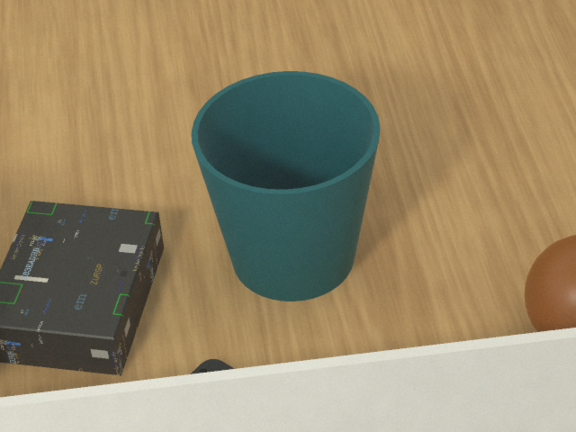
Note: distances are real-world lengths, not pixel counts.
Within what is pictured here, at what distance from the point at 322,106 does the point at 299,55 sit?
14.9 cm

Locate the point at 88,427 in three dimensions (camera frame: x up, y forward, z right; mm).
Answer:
(-86, 599, -81)

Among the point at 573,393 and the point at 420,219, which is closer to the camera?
the point at 573,393

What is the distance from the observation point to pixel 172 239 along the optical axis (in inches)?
29.76

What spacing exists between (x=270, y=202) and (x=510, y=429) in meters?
0.14

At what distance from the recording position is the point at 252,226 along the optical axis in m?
0.68

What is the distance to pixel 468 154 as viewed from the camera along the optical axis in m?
0.79

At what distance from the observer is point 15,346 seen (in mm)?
689

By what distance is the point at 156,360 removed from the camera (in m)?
0.70

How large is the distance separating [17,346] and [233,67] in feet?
0.80

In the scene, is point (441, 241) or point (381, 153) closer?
point (441, 241)

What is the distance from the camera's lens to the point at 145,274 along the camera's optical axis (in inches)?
28.24

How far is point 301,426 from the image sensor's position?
61.5cm

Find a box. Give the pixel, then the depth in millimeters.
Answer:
(76, 285), 698 millimeters

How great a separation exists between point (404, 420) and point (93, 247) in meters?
0.19

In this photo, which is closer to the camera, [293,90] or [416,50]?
[293,90]

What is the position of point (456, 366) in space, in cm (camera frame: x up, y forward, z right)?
(-6.2, 60.1, 6.9)

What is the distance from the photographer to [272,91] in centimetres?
71.9
